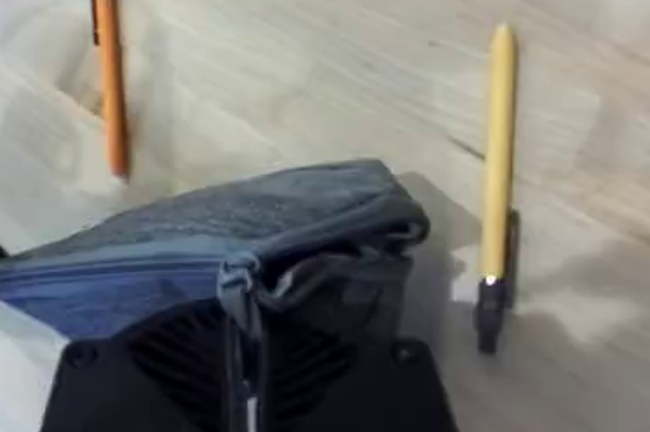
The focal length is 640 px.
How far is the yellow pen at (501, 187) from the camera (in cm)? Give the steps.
Actual span ≈ 14.6 cm
Edges: (491, 353), (511, 24)
Span in the image = √((511 - 491)² + (353 - 24)²) = 330 px
Depth = focal length · actual span / span in the image = 640 · 14.6 / 330 = 28.3 cm
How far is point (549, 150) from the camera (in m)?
0.278
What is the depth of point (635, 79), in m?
0.264
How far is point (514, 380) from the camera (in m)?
0.282
